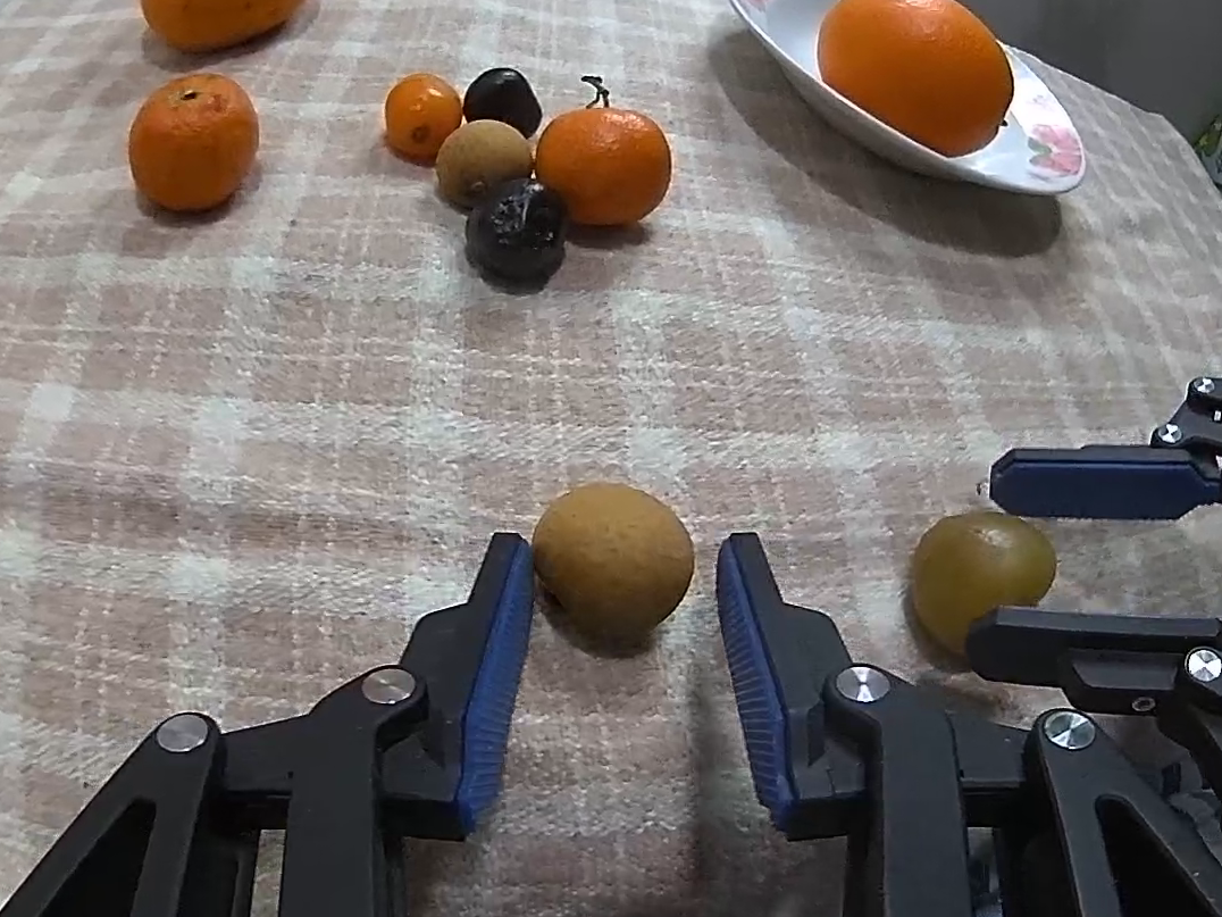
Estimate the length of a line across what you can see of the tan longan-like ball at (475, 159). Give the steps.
Real span ≈ 2.7 cm
Edge pixels: (436, 182), (522, 134)
Span in the image = √((522 - 436)² + (182 - 134)²) = 98 px
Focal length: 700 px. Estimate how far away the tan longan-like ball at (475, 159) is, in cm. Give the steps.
Depth = focal length · real span / span in the image = 700 · 2.7 / 98 = 19.3 cm
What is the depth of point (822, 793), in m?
0.07
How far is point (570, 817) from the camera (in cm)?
10.4
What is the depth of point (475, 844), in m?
0.10
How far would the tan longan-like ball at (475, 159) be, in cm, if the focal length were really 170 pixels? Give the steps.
Depth = focal length · real span / span in the image = 170 · 2.7 / 98 = 4.7 cm
